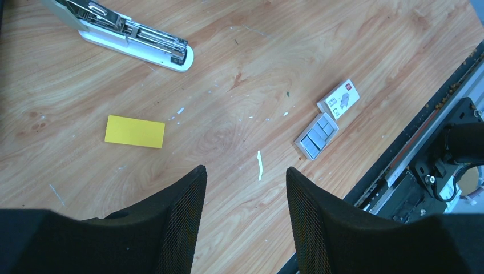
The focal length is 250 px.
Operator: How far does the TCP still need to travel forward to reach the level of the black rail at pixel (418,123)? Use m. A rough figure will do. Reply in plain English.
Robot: The along-axis distance from the fingertips to the black rail at pixel (418,123) works out to 0.20 meters.
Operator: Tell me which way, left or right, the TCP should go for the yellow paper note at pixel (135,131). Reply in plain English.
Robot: In this image, the yellow paper note at pixel (135,131) sits on the gripper's left.
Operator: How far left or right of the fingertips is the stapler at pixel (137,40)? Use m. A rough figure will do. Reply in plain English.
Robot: The TCP must translate sideways to align with the stapler at pixel (137,40), by 0.10 meters left.
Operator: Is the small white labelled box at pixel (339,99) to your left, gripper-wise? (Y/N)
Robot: N
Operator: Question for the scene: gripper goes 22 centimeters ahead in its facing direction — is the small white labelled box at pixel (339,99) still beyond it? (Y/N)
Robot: N
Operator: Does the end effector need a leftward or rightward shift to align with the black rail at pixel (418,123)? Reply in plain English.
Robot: To grasp the black rail at pixel (418,123), the jaws have to slide right.
